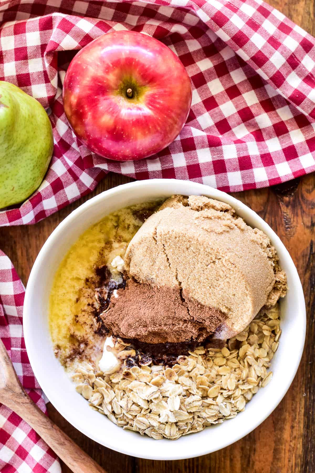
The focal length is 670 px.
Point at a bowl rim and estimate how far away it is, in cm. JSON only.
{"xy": [77, 214], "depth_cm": 42.0}
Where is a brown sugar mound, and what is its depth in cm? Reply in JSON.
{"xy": [202, 267], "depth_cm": 40.6}
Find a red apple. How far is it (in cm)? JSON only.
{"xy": [126, 96], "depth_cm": 41.8}
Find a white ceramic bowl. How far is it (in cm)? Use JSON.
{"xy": [66, 387], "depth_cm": 43.2}
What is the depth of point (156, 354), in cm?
43.7
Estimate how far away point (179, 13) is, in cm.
44.6
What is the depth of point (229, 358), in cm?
42.7
